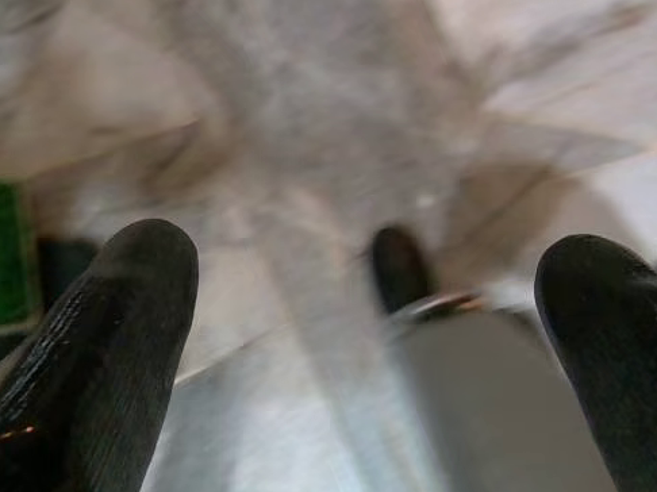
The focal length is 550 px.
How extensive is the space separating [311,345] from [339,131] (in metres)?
0.26

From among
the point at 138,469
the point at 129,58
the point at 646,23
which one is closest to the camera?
the point at 138,469

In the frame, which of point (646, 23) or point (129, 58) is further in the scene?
point (129, 58)

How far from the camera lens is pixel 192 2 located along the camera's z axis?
2.246 ft

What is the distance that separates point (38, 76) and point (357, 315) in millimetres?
593

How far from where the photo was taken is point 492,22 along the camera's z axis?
62.5 centimetres

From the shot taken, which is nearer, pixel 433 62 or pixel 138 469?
pixel 138 469

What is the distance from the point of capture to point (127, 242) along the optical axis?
0.300 feet

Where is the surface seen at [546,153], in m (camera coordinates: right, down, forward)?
(0.250, -0.106, 0.623)

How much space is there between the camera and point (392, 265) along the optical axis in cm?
63.0

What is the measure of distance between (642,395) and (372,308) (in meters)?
0.58

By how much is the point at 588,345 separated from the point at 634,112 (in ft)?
2.06

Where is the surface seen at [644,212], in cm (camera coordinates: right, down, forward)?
(35.7, -3.8, 61.7)

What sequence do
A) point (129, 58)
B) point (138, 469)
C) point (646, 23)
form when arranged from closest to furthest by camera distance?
1. point (138, 469)
2. point (646, 23)
3. point (129, 58)

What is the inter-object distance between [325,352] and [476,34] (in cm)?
41.3

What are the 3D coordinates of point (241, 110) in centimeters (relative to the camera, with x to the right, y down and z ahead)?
(-10.7, -16.7, 67.0)

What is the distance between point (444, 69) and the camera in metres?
0.63

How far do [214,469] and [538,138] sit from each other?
1.809 feet

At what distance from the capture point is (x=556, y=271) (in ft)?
0.30

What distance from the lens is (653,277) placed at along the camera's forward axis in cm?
8.0

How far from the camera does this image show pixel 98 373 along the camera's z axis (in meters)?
0.06

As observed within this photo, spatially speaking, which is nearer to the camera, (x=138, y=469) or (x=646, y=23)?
(x=138, y=469)

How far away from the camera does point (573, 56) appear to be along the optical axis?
0.62 meters
